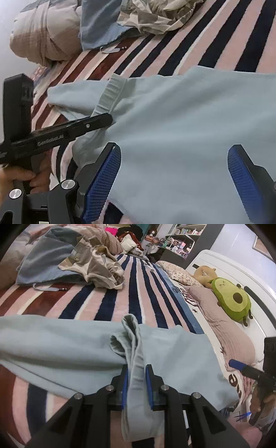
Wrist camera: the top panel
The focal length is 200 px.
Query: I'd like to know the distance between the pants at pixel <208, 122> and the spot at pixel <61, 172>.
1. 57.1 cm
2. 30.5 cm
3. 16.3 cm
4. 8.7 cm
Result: 2.
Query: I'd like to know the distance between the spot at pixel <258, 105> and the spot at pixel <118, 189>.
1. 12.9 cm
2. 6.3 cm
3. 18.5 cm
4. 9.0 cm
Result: 3.
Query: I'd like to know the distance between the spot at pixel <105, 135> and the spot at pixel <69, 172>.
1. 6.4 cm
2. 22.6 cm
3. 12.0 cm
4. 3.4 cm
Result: 3.
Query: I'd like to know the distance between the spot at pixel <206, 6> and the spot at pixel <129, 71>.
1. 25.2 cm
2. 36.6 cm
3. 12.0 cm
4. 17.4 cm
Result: 1.
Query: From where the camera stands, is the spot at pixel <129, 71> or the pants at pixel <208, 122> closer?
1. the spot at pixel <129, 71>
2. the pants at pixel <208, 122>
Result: 2.
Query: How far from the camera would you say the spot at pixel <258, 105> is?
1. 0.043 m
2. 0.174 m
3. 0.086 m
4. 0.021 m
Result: 2.
